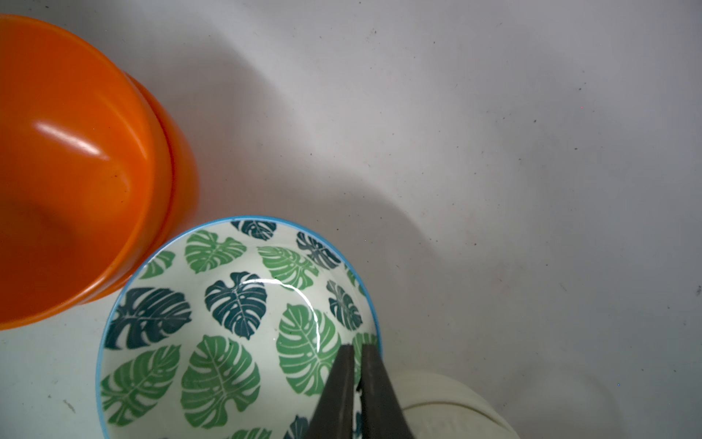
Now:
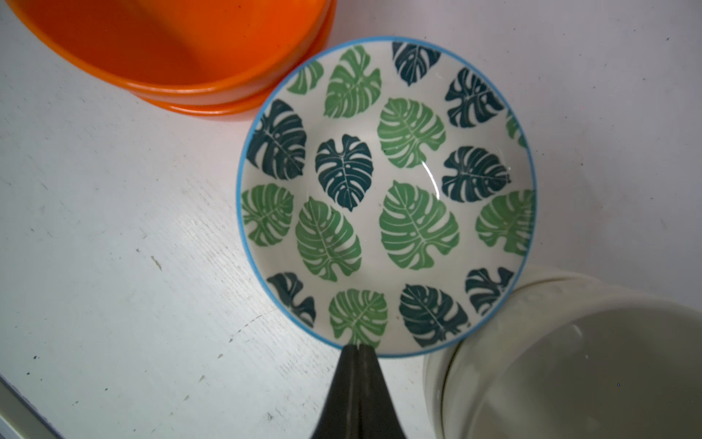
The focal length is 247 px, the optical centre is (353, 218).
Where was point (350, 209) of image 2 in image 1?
[247, 337]
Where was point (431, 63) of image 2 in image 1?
[272, 229]
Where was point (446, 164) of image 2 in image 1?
[328, 288]
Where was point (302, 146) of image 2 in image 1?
[181, 302]
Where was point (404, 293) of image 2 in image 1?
[289, 429]
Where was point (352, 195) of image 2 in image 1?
[248, 324]
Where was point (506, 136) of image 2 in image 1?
[349, 281]
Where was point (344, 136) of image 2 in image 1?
[232, 274]
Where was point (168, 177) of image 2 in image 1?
[78, 322]
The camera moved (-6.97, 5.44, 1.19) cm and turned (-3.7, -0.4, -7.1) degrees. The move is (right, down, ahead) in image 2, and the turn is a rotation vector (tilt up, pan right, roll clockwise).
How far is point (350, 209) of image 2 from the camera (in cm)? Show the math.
Same point in image 1: (247, 337)
Lens distortion: small, but non-square pixels can throw off triangulation
Depth by eye ~ 14.3 cm
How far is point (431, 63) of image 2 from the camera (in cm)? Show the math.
Same point in image 1: (272, 229)
Lens distortion: small, but non-square pixels can throw off triangulation
Depth by eye ~ 10.5 cm
